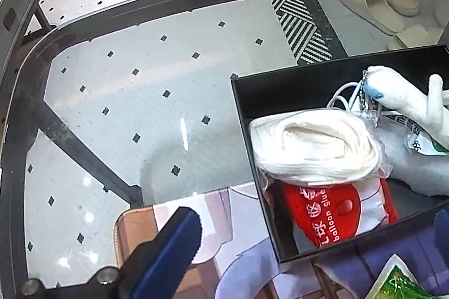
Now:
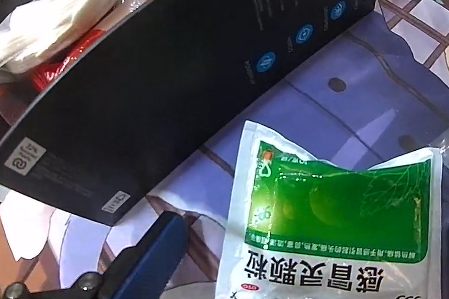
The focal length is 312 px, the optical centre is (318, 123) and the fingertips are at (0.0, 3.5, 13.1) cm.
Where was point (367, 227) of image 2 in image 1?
out of view
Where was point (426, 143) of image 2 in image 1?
out of view
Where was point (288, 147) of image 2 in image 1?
[406, 273]
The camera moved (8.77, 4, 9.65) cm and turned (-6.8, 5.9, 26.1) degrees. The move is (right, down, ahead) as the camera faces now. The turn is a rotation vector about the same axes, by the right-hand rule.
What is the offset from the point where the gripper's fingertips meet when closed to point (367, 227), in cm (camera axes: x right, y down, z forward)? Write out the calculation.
Match in image 1: out of view, so can't triangulate
Depth by eye ≈ 10.2 cm
Right of the camera ≈ 1.7 cm
Down from the camera ≈ 3.6 cm
Offset = (right, down, depth) − fingertips = (1.7, 3.6, 10.2) − (0.0, 3.5, 13.1) = (1.7, 0.1, -2.9) cm
Between the fingers? maybe
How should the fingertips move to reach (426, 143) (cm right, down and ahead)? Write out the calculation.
Match in image 1: out of view, so can't triangulate
Depth by eye ≈ 12.5 cm
Right of the camera ≈ 4.5 cm
Down from the camera ≈ 0.9 cm
Offset = (right, down, depth) − fingertips = (4.5, 0.9, 12.5) − (0.0, 3.5, 13.1) = (4.5, -2.6, -0.6) cm
Between the fingers? no
